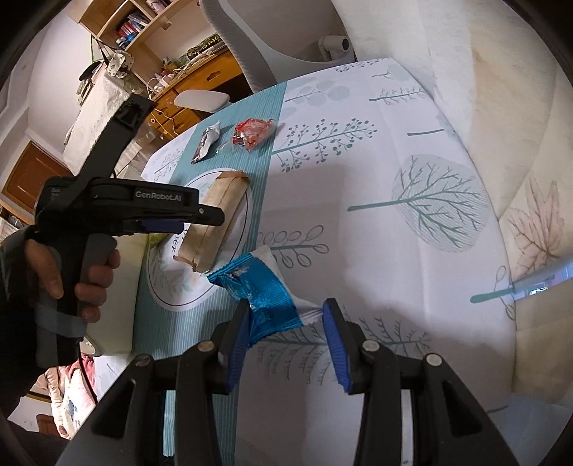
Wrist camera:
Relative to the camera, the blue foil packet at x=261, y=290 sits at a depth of 12 centimeters.
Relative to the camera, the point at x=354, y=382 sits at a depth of 6 centimeters.
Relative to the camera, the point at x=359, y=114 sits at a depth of 22 centimeters.
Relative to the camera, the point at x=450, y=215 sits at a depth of 14 centimeters.
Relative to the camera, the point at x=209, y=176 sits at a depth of 30 centimeters.
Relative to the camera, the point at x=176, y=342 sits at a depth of 21 centimeters.
